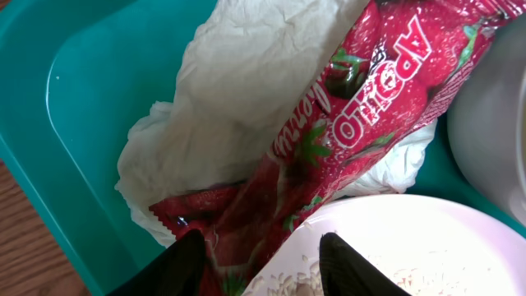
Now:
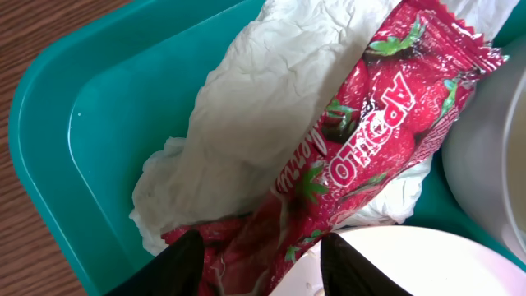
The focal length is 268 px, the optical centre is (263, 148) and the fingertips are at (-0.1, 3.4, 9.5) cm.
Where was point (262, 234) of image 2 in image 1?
[257, 202]
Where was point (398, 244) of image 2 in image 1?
[399, 213]
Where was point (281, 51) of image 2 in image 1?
[277, 1]
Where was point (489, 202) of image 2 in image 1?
[498, 170]
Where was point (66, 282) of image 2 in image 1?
[53, 256]
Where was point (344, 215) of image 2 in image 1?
[346, 181]
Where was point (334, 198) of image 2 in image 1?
[337, 161]
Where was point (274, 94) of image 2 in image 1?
[270, 48]
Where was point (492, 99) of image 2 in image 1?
[505, 57]
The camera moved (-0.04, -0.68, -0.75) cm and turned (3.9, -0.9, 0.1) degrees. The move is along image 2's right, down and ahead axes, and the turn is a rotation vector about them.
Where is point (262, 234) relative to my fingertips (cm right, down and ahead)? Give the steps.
Same point in image 1: (257, 202)
Lens distortion: small
Corrected for the turn = (257, 202) rotated by (-3.9, 0.9, -0.1) degrees = (261, 221)
Shift in y = 221 − 234 = -13 px
Pixels from centre = 221 − 148 = 73 px
Depth = (focal length × move down − pixels from centre × move ahead) ÷ shift = (268 × (-0.68) − 73 × (-0.75)) ÷ (-13) = (-182.24 − (-54.75)) ÷ (-13) = -127.49 ÷ (-13) = 9.8 cm
Right of the camera = (x − centre x) × depth ÷ focal length = (262 − 263) × 9.8 ÷ 268 = 0.0 cm
Down from the camera = (y − centre y) × depth ÷ focal length = (234 − 148) × 9.8 ÷ 268 = 3.1 cm
Offset = (right, down, depth) − fingertips = (0.0, 3.1, 9.8) − (-0.1, 3.4, 9.5) = (0.1, -0.3, 0.3) cm
Would closing now pinch that exact spot? yes
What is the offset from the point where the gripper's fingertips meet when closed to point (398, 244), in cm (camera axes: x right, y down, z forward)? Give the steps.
Same point in image 1: (399, 213)
Lens distortion: small
Corrected for the turn = (399, 213) rotated by (-3.9, 0.9, -0.1) degrees = (407, 233)
Shift in y = 233 − 244 = -11 px
Pixels from centre = 233 − 148 = 85 px
Depth = (focal length × move down − pixels from centre × move ahead) ÷ shift = (268 × (-0.68) − 85 × (-0.75)) ÷ (-11) = (-182.24 − (-63.75)) ÷ (-11) = -118.49 ÷ (-11) = 10.8 cm
Right of the camera = (x − centre x) × depth ÷ focal length = (398 − 263) × 10.8 ÷ 268 = 5.4 cm
Down from the camera = (y − centre y) × depth ÷ focal length = (244 − 148) × 10.8 ÷ 268 = 3.9 cm
Offset = (right, down, depth) − fingertips = (5.4, 3.9, 10.8) − (-0.1, 3.4, 9.5) = (5.5, 0.5, 1.3) cm
Would closing now pinch that exact spot? no
